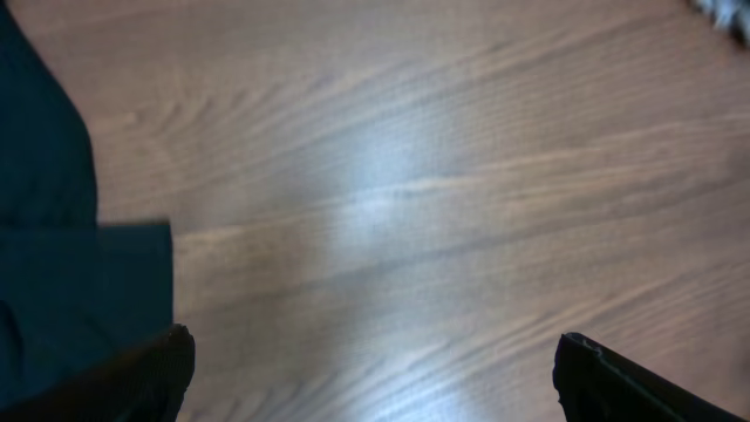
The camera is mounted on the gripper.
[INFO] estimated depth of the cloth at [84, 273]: 33.5 cm.
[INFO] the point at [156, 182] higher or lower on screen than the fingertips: Higher.
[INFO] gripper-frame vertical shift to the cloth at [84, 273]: Down 12.4 cm.
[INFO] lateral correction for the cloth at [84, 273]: Left 25.8 cm.
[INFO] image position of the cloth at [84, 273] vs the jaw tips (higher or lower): Higher.
